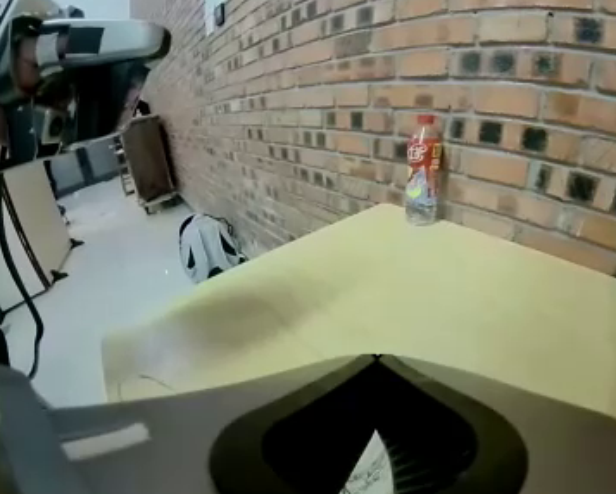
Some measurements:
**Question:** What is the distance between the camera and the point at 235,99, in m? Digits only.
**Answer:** 1.093

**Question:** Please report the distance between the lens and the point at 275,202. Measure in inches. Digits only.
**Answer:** 44.3

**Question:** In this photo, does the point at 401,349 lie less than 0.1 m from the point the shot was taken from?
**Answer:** no

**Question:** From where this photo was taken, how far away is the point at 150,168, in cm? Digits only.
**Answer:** 315.4

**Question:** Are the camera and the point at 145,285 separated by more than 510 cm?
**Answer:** no

